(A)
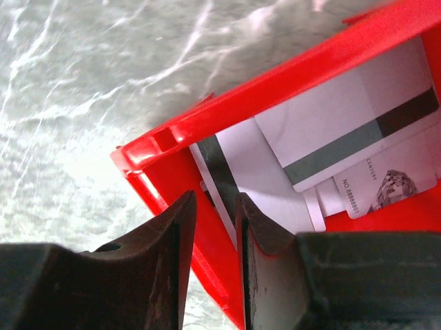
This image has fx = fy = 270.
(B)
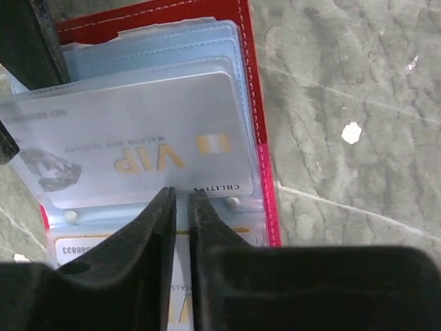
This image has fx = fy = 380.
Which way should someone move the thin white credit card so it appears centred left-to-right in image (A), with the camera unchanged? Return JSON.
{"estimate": "left"}
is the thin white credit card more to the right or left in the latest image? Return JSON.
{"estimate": "left"}
